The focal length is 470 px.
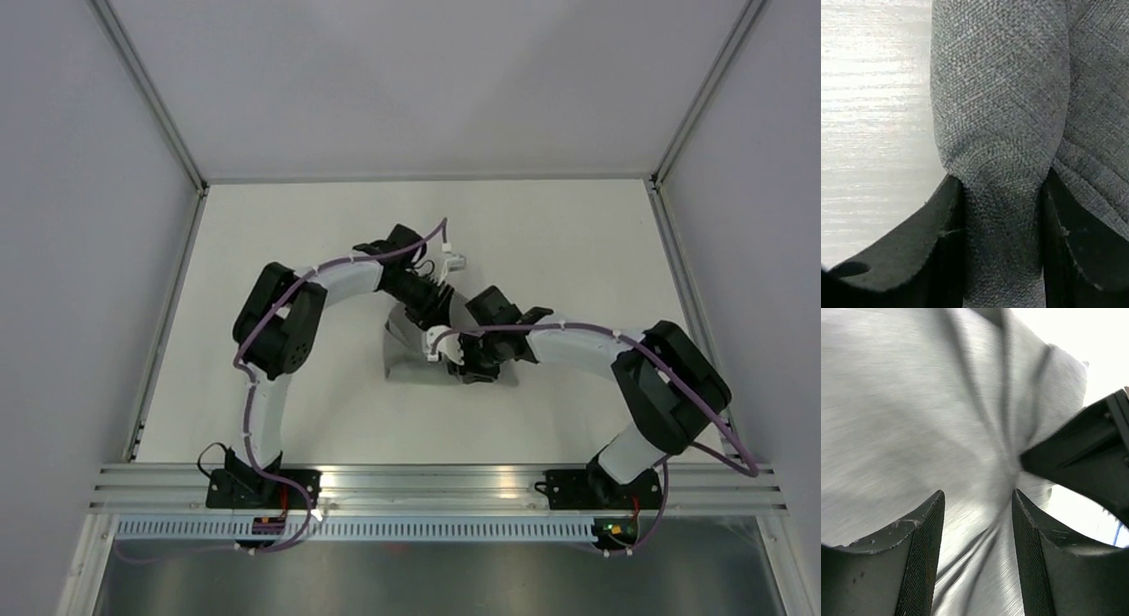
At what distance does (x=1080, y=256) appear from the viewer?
0.273ft

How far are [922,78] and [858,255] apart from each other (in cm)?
6.7

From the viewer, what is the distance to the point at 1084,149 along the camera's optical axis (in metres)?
0.15

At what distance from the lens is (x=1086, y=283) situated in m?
0.07

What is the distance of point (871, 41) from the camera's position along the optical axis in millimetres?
138

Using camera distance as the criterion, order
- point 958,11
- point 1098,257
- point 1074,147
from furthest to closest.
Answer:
1. point 1074,147
2. point 958,11
3. point 1098,257

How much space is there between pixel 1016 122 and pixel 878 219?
0.06 m

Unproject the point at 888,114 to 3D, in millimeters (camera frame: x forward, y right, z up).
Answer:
(146, -26, 12)

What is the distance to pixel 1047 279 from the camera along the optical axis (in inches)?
4.82

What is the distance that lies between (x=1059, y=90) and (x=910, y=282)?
0.08 metres

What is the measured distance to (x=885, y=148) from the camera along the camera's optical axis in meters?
0.15

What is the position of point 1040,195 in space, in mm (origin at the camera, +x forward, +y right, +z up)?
(137, 19, -12)

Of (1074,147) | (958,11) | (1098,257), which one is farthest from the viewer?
(1074,147)

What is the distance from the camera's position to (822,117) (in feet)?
0.48

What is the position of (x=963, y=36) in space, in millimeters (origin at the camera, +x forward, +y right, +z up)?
(123, -3, 31)

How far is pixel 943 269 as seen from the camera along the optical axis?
0.09 metres

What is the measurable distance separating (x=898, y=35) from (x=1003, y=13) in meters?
0.04

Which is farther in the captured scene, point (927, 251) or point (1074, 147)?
point (1074, 147)

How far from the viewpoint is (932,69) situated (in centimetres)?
13.3

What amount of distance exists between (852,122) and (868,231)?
1.49 inches

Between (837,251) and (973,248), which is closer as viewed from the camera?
(973,248)

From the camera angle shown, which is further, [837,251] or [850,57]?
[837,251]

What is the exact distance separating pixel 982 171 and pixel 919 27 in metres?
0.05
